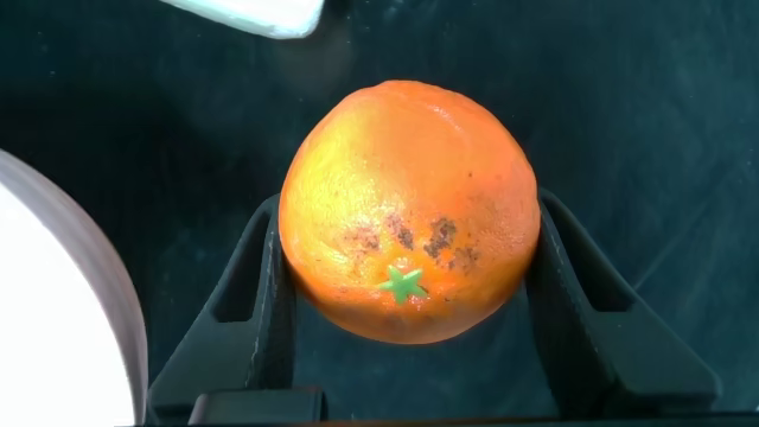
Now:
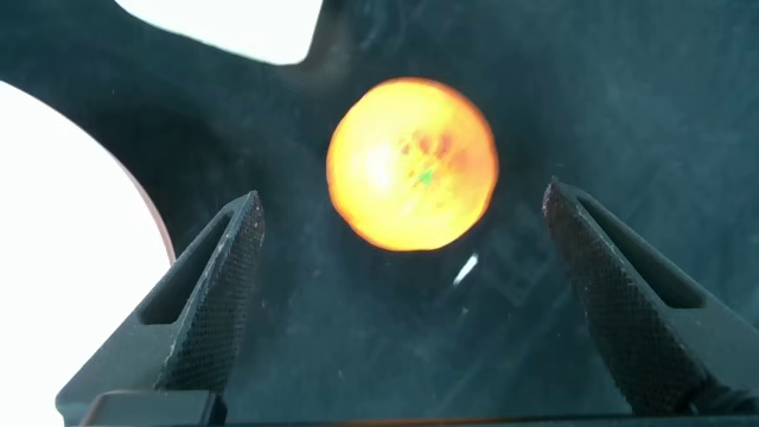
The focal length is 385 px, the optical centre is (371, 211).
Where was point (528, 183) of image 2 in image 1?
[580, 187]
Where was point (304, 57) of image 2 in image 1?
[312, 29]
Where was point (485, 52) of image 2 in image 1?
[537, 24]
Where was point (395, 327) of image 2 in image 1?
[420, 362]
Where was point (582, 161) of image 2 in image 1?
[643, 160]
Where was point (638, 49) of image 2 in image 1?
[719, 20]
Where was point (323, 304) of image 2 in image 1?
[335, 339]
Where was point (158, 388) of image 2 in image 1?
on the gripper
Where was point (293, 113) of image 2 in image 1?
[296, 102]
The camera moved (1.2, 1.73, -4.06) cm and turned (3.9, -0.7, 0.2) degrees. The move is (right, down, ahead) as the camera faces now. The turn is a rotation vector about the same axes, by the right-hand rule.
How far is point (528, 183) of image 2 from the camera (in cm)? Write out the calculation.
Same point in image 1: (580, 187)
Lens distortion: small
Without the rotation = (580, 187) rotated by (-3.9, 0.7, -0.2) degrees = (586, 212)
Shift in x = 586 - 528 = 58 px
Pixels from centre = 586 - 371 = 215 px
Depth = (focal length * move right - pixels from centre * move ahead) / shift = (385 * 1.2 - 215 * (-4.06)) / 58 = (462 - (-872.9)) / 58 = 1334.9 / 58 = 23.0 cm
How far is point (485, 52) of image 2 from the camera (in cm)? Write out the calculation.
Same point in image 1: (537, 24)
Lens distortion: small
Without the rotation = (537, 24) rotated by (-3.9, 0.7, -0.2) degrees = (537, 54)
Shift in x = 537 - 485 = 52 px
Pixels from centre = 537 - 371 = 166 px
Depth = (focal length * move right - pixels from centre * move ahead) / shift = (385 * 1.2 - 166 * (-4.06)) / 52 = (462 - (-673.96)) / 52 = 1135.96 / 52 = 21.8 cm
